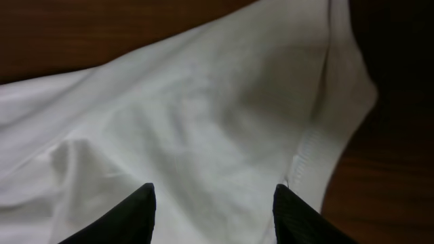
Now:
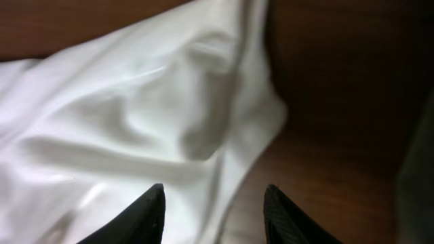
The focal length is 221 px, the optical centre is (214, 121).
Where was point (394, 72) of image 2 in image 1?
out of view
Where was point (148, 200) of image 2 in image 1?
on the gripper
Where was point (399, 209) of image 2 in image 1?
out of view
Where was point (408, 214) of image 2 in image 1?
out of view
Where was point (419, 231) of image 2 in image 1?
out of view
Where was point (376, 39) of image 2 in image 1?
out of view
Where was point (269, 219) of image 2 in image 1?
on the gripper
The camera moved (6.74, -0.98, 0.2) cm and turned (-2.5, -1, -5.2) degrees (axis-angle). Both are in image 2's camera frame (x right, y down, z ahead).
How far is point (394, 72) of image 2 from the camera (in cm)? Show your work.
Same point in image 1: out of view, so can't triangulate
Depth ≈ 11.5 cm
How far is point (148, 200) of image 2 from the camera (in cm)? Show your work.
Same point in image 1: it moves with the camera, so can't triangulate
Depth ≈ 7.6 cm
